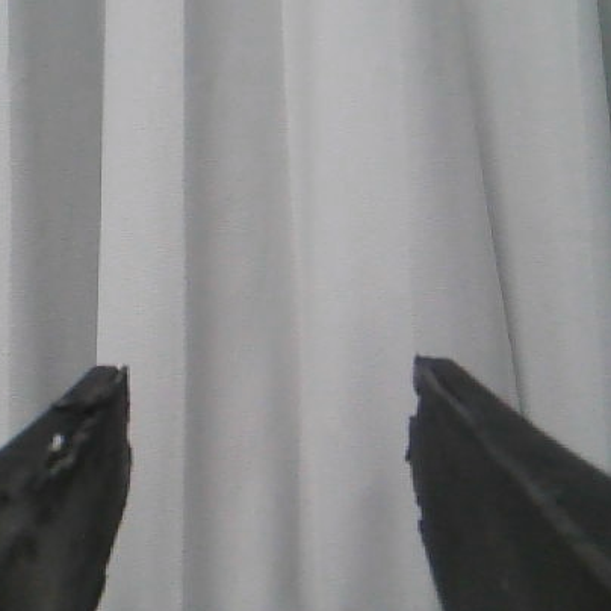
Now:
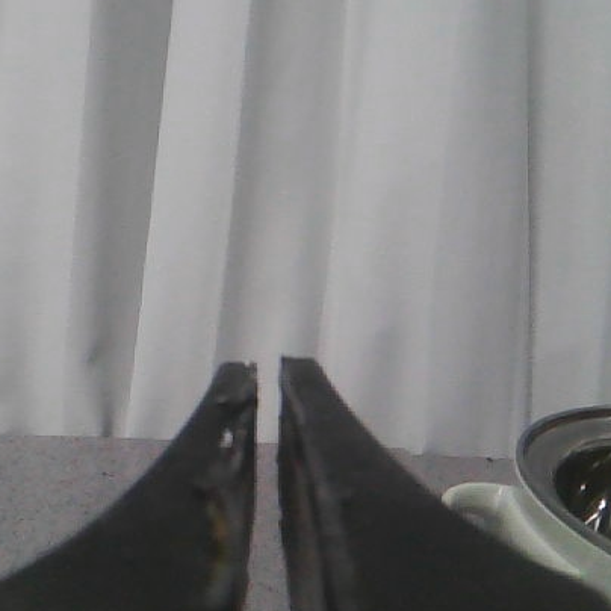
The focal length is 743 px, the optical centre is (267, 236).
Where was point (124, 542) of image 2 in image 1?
on the gripper
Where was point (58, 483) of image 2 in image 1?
out of view
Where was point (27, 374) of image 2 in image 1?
out of view
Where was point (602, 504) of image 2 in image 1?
out of view
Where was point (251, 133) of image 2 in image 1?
[200, 285]
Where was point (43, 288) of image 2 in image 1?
out of view
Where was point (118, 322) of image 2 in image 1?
hidden
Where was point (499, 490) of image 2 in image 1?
out of view
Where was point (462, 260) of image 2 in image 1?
hidden
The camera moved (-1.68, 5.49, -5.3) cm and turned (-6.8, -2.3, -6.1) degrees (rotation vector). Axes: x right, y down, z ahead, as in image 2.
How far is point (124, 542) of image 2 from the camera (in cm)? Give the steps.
In image 1: it moves with the camera, so can't triangulate
Estimated depth ≈ 6.4 cm
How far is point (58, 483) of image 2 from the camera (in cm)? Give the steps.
In image 1: out of view, so can't triangulate
Estimated depth ≈ 60.4 cm
